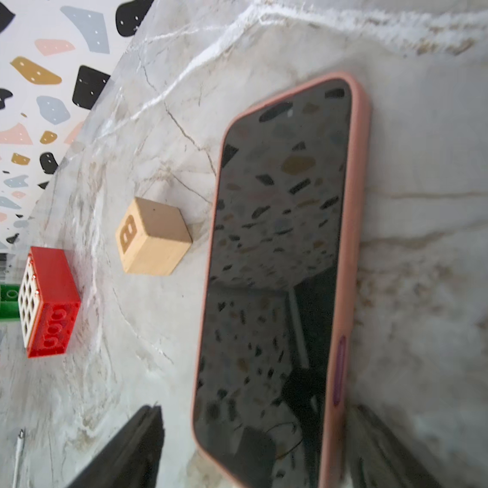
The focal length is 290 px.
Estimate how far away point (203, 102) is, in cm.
17.7
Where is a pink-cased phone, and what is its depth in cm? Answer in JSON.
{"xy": [331, 472], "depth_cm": 9.5}
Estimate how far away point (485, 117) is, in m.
0.083
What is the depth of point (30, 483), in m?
0.339
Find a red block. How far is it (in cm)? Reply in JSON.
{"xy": [48, 295], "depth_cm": 27.0}
